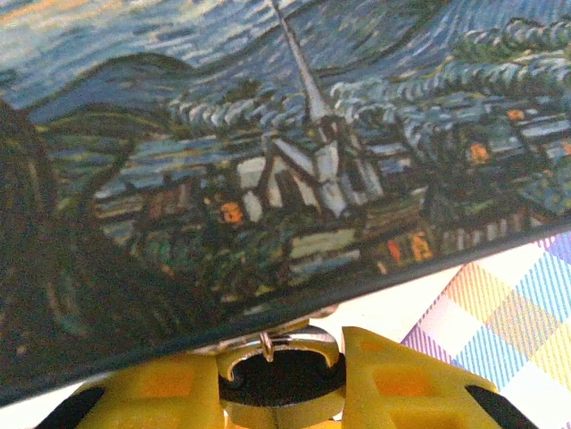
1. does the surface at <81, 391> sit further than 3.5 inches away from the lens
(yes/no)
no
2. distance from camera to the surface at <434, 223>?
approximately 2.3 inches
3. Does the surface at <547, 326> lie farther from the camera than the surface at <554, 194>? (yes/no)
yes
